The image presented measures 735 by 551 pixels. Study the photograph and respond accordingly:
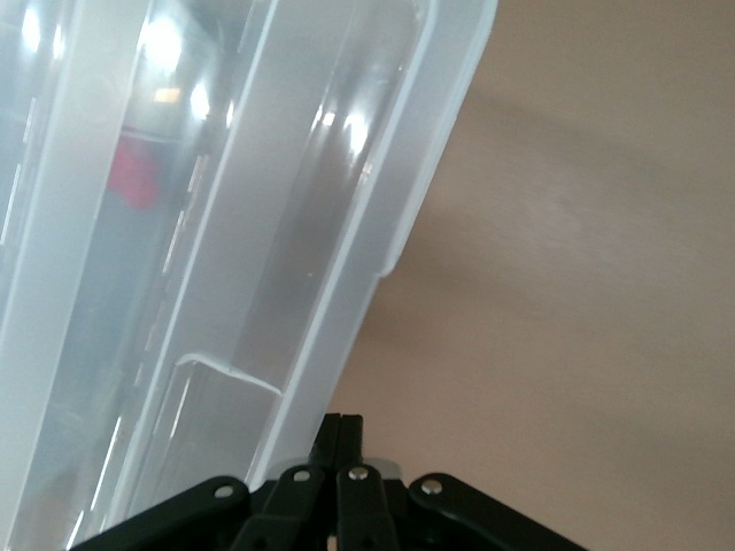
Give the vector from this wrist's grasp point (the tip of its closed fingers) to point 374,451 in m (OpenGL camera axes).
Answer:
(0.014, -0.069, -0.163)

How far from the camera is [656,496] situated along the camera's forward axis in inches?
11.76

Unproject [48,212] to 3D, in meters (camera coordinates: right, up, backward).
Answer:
(-0.123, 0.025, -0.168)

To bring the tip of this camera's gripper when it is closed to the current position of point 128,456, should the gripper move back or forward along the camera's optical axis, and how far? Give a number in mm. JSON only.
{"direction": "forward", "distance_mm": 32}

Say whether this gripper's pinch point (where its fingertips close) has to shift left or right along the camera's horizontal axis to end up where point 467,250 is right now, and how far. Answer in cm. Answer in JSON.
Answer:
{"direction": "right", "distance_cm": 7.6}

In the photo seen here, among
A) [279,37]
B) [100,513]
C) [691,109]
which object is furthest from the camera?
[691,109]

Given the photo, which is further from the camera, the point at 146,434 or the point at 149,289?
the point at 149,289

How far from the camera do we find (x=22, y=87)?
0.528 ft

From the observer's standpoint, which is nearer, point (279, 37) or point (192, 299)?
point (279, 37)

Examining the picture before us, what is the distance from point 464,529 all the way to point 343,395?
236 millimetres

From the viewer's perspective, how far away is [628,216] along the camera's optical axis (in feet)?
0.914

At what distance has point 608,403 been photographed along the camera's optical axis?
0.971ft

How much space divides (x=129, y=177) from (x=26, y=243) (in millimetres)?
50

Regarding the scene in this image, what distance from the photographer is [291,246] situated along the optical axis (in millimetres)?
170

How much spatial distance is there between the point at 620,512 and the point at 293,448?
275 millimetres

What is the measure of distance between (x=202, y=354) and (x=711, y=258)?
0.980 ft

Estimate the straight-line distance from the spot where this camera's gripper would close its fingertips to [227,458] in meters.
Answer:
0.048

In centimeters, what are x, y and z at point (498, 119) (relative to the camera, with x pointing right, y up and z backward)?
(8.2, 10.1, -28.4)

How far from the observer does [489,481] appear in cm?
31.6

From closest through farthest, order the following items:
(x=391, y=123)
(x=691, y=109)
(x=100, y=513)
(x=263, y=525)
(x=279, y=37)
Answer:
1. (x=263, y=525)
2. (x=391, y=123)
3. (x=279, y=37)
4. (x=100, y=513)
5. (x=691, y=109)

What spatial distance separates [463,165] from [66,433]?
0.265 metres

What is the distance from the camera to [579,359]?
295 millimetres

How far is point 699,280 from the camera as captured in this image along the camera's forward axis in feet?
0.908

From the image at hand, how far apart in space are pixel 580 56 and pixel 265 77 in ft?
0.713

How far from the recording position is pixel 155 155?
0.205 metres

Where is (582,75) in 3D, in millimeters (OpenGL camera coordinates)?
(131, 125, -272)

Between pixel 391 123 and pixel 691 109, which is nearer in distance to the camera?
pixel 391 123
